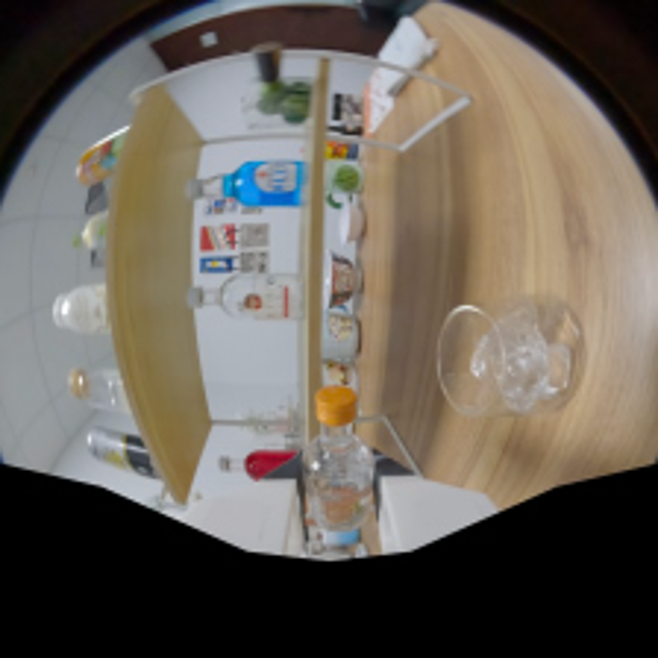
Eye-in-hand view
In this image, the depth of pixel (433, 400) is roughly 0.29m.
In this image, the depth of pixel (530, 424) is roughly 0.14m.
In this image, the depth of pixel (436, 215) is roughly 0.27m.
In this image, the depth of pixel (365, 233) is roughly 0.57m.
In this image, the depth of pixel (518, 271) is roughly 0.16m.
In this image, the depth of pixel (474, 148) is roughly 0.17m.
